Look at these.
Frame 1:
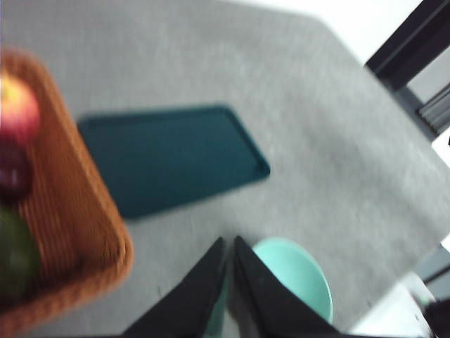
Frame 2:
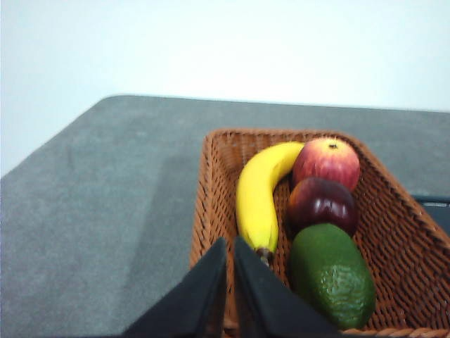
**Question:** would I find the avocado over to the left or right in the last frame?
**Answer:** right

